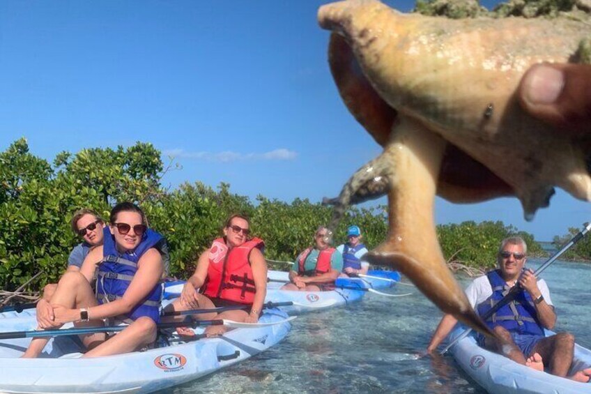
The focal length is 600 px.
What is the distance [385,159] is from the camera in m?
1.21

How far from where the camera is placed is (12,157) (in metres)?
11.1

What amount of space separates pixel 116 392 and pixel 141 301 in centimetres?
100

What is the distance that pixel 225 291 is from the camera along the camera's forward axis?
25.8 ft

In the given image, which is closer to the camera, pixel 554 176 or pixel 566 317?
pixel 554 176

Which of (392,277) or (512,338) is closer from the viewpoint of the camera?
(512,338)

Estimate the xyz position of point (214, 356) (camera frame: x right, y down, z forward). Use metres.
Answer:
(-0.97, 1.90, 7.15)

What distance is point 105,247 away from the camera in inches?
232

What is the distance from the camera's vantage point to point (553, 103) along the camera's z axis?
102 centimetres

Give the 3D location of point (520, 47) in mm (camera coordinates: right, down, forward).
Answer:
(398, -264, 1065)

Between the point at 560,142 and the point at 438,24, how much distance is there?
0.31 meters

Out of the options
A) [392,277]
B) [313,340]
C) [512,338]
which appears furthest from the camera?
[392,277]

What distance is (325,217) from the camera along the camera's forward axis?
18375 mm

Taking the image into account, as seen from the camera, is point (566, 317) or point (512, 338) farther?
point (566, 317)

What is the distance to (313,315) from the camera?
452 inches

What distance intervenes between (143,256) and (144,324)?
78 cm

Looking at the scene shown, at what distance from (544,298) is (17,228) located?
736cm

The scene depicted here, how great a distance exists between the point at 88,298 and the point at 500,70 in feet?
17.6

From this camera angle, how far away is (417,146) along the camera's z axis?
121 centimetres

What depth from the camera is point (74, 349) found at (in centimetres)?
671

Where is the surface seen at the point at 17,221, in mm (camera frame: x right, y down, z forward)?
(-4158, 364, 8977)

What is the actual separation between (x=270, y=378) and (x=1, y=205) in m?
5.31

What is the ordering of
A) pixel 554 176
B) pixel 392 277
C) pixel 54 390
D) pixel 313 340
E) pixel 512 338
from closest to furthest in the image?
pixel 554 176, pixel 54 390, pixel 512 338, pixel 313 340, pixel 392 277
